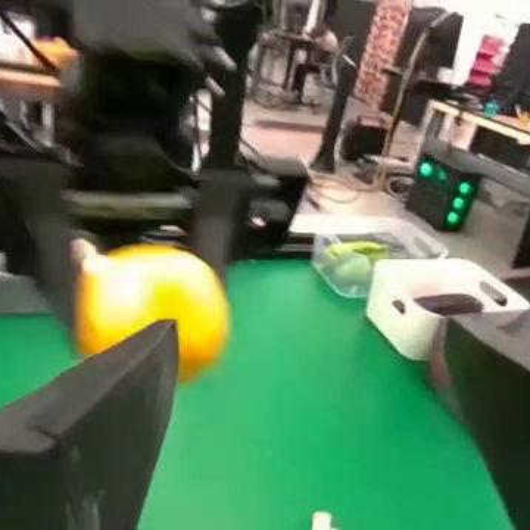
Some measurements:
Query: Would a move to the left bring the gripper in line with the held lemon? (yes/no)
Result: Yes
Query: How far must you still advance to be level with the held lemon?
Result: 3.8 cm
